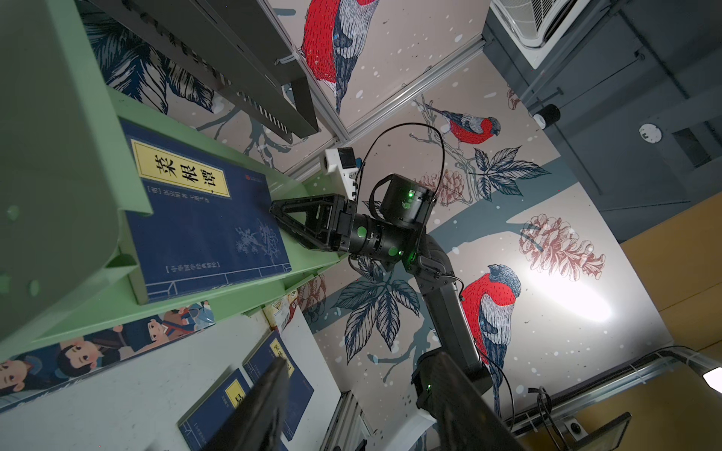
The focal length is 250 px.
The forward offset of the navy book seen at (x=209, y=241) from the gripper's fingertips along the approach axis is 129 millimeters.
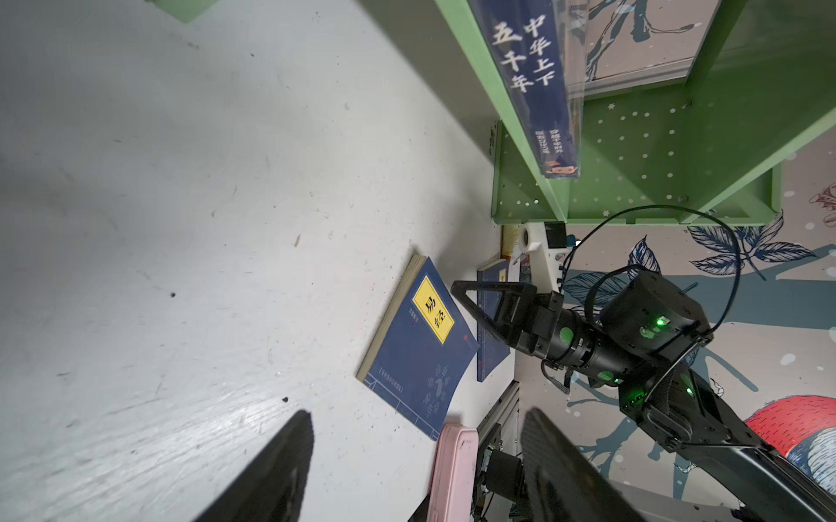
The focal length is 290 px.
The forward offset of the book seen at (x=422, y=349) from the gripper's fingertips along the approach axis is 185 millimeters.
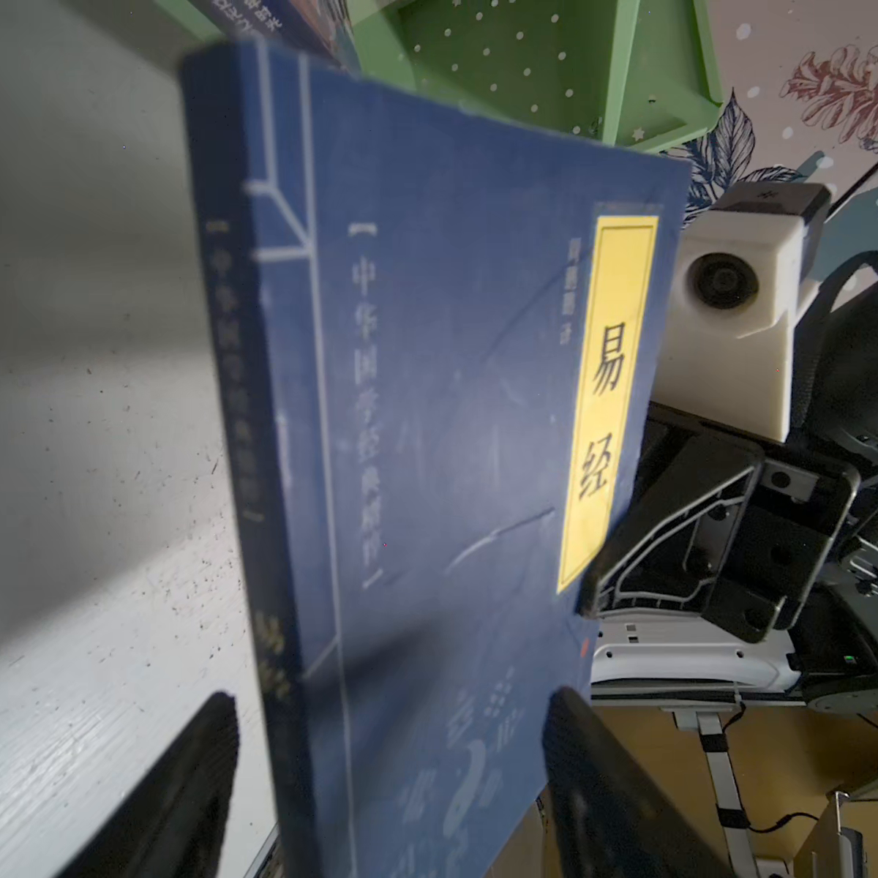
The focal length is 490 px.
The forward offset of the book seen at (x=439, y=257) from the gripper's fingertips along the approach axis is 15 millimeters.
